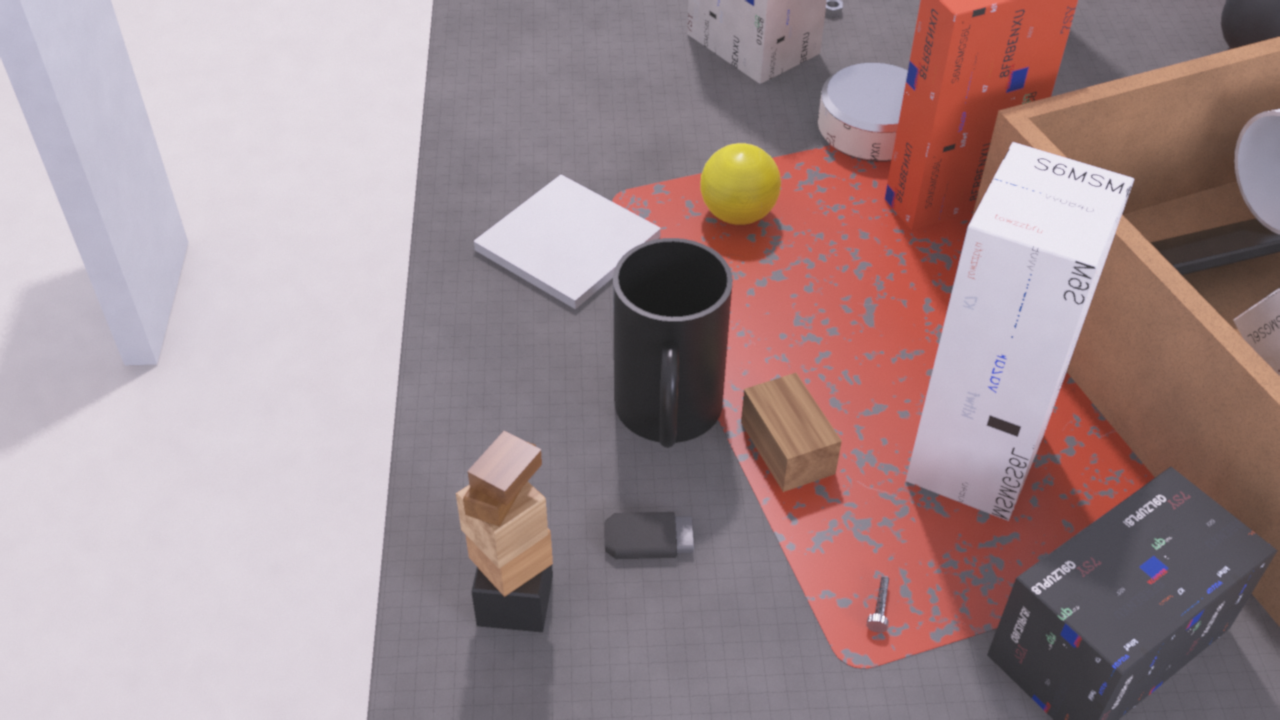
Input: Range to the plug at [648, 535] in meters?
Output: 0.778 metres
Input: Estimate depth: the nut at [833, 8]. Give it in meters.
Output: 1.147 metres
Input: Please determine whether the tile at [565, 240] is closer to the camera than point [1009, 665].
Output: No
Input: How far away from the viewer does the mug at [670, 341] sit in meters?
Output: 0.767 metres
Input: How far away from the viewer does point [863, 8] sit in meters?
Output: 1.163 metres
Input: Distance between the nut at [833, 8] and the plug at [648, 535] please
Give it in meters.
Output: 0.565 metres
Input: does point [514, 444] sit closer to the lens than point [98, 400] does
Output: Yes
Input: Work out whether point [220, 219] or point [764, 66] is the more distant one.
Output: Point [220, 219]
